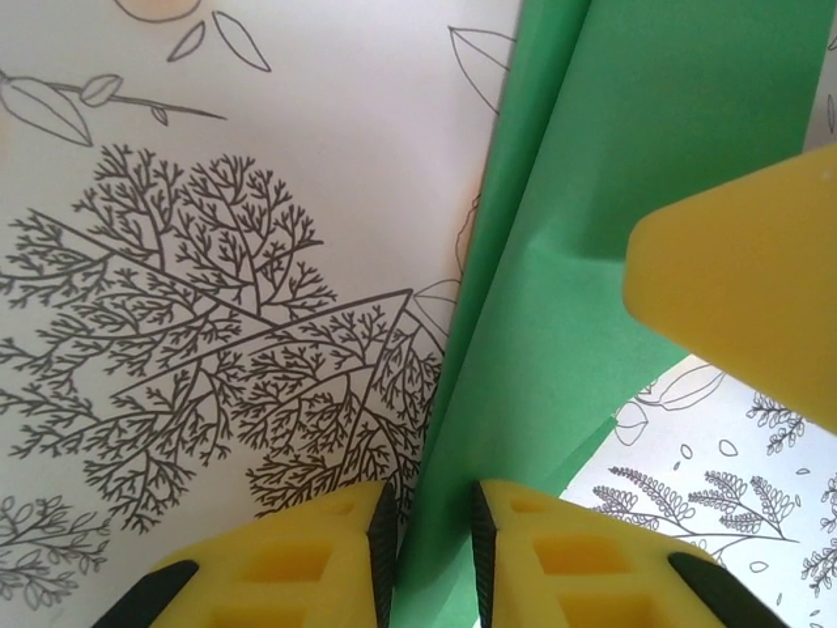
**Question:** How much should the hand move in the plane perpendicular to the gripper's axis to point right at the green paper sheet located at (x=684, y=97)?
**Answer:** right 0.050 metres / up 0.067 metres

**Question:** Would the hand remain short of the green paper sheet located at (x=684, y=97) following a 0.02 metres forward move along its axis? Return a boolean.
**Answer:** true

